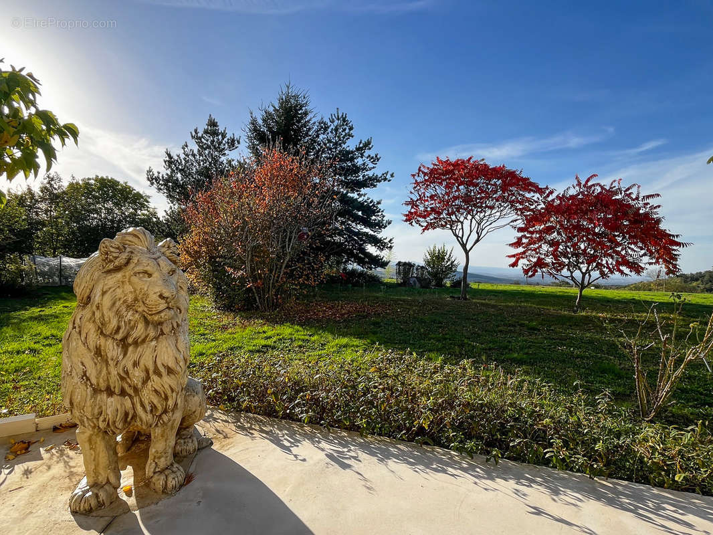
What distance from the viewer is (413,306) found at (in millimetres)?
8820

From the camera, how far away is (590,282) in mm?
8328

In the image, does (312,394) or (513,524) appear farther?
(312,394)

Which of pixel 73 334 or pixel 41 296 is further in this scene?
pixel 41 296

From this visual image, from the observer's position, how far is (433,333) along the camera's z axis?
6.20 metres

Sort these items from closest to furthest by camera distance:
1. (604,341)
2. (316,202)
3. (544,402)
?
(544,402)
(604,341)
(316,202)

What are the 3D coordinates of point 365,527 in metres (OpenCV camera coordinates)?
(0.04, 1.29, 1.65)

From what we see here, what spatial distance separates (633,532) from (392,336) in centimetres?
440

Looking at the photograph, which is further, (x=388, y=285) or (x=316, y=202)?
(x=388, y=285)

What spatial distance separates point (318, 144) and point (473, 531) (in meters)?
13.7

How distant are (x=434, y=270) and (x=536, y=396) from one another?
39.4ft

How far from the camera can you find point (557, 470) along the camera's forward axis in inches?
88.7

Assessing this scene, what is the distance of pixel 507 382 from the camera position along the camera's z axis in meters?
3.12

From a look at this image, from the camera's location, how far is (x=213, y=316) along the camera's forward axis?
7.82m

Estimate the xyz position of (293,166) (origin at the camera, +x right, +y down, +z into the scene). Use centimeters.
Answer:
(-156, -253, 830)

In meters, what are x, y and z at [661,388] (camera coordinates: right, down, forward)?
(2.82, 1.11, 3.07)

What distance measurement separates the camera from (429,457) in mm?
2355

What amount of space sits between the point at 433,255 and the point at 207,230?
9.54 m

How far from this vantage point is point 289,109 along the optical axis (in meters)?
13.0

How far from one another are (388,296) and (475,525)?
29.8 feet

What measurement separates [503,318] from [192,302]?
8.27m

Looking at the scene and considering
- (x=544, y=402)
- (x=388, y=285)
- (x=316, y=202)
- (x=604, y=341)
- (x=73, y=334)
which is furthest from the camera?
(x=388, y=285)

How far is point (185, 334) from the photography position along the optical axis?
1.82 meters
